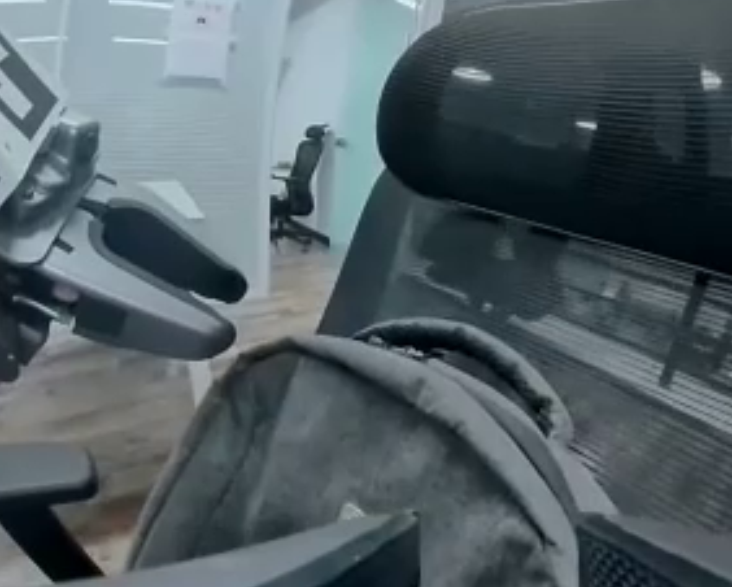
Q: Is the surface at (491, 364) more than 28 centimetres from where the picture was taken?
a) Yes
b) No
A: b) No
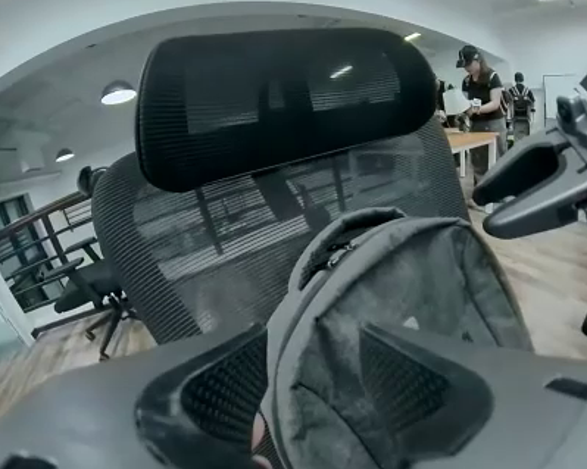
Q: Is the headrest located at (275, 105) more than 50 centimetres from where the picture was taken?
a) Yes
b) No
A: b) No
